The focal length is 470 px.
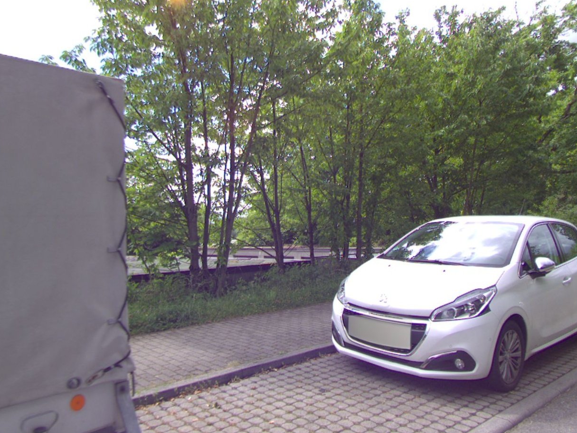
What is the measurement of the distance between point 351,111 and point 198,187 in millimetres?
3622

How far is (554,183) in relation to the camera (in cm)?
2598

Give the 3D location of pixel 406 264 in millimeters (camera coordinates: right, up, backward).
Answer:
(1155, -456, -4775)

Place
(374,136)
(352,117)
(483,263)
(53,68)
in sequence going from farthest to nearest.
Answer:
(374,136) > (352,117) > (483,263) > (53,68)

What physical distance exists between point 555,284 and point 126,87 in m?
4.47

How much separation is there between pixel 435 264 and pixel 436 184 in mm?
10842

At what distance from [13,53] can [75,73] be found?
25 cm

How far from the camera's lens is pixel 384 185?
12149mm

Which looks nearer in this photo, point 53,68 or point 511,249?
point 53,68

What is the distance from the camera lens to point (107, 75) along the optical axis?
2.01m

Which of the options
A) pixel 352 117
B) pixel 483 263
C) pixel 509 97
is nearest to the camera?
pixel 483 263

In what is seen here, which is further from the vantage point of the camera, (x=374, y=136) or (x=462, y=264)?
(x=374, y=136)

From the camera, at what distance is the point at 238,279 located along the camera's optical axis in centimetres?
1115

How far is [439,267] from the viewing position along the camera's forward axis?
459 centimetres

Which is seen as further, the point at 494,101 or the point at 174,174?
the point at 494,101

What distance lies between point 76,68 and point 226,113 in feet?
22.2

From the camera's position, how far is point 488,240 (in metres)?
6.95

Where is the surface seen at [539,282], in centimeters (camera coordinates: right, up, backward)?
(232, -59, -462)

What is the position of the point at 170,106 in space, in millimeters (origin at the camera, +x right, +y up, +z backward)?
(-1880, 1680, -7332)

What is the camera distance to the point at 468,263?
455 cm

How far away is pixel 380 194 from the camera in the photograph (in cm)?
1413

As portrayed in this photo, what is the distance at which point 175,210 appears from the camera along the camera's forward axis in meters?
8.38

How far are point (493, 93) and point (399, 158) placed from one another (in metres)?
3.10
